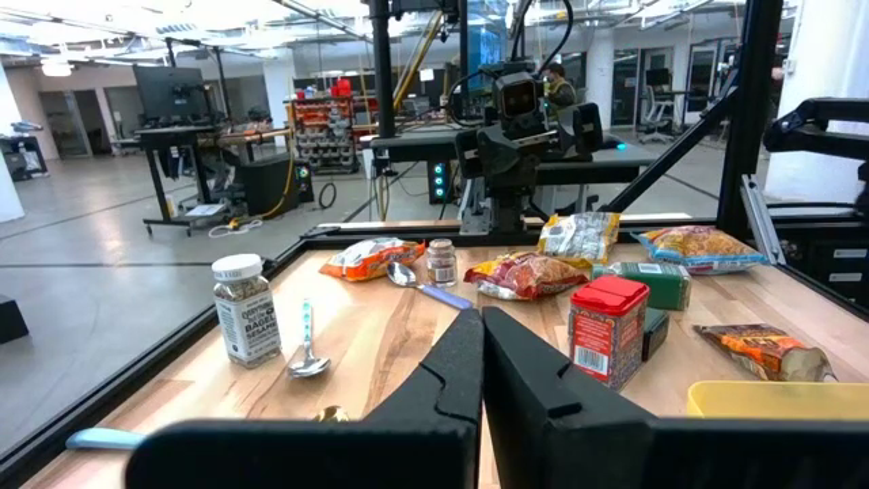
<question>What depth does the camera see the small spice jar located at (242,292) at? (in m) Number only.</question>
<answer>0.428</answer>
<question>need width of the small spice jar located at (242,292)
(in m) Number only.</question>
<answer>0.053</answer>
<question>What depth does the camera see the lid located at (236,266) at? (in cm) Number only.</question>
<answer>42.5</answer>
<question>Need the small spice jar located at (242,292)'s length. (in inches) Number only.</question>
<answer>4.5</answer>
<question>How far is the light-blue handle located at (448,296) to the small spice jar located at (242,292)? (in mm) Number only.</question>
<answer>249</answer>
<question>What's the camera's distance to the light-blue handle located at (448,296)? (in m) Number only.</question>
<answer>0.568</answer>
